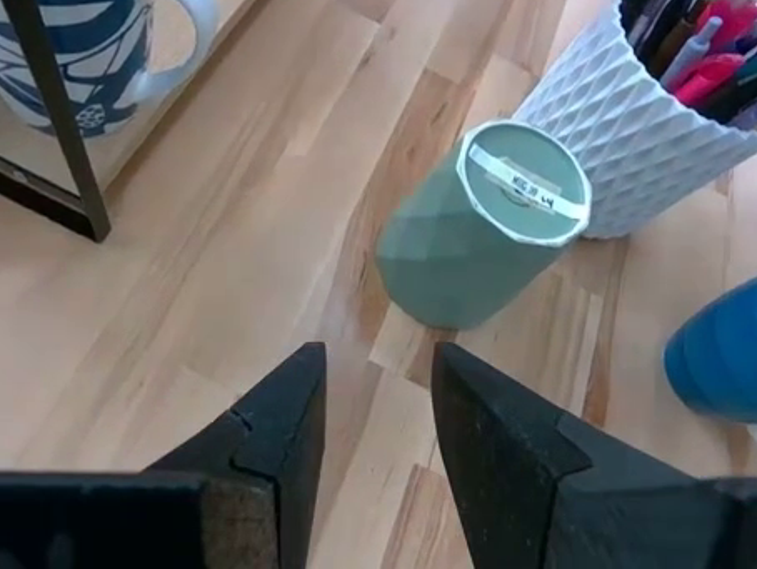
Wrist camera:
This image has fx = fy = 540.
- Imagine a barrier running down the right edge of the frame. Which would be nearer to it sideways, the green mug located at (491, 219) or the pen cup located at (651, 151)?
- the pen cup
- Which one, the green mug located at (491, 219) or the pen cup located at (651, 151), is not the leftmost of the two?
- the pen cup
